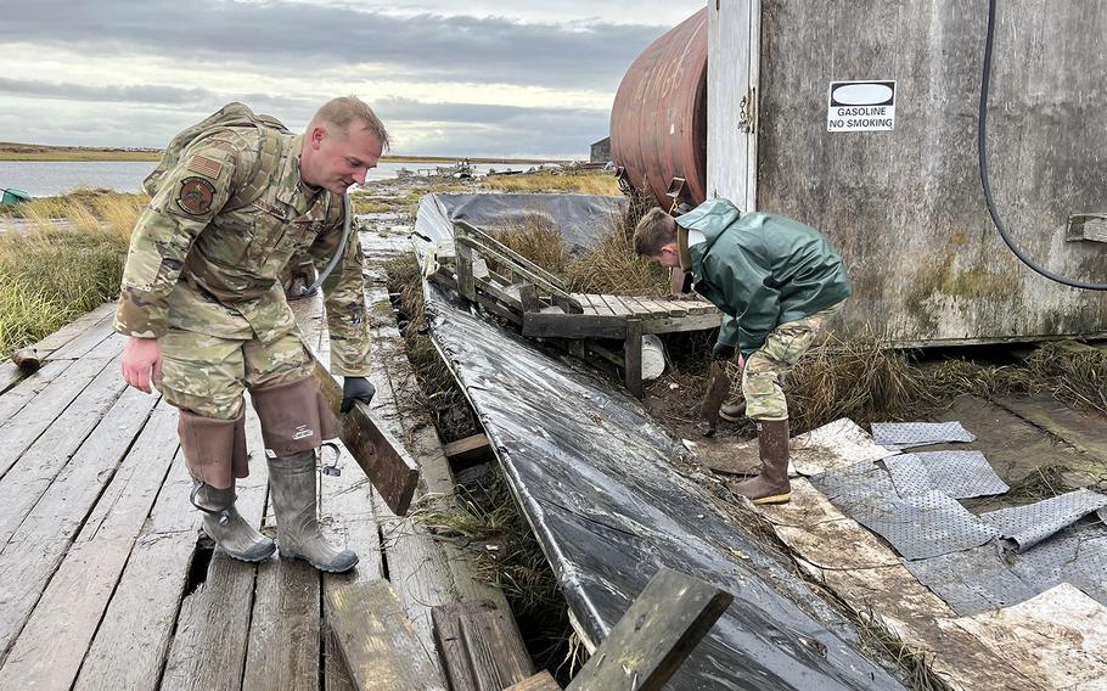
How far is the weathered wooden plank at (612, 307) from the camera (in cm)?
693.8
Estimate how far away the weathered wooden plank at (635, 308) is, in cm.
690.6
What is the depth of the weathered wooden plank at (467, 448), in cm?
442.2
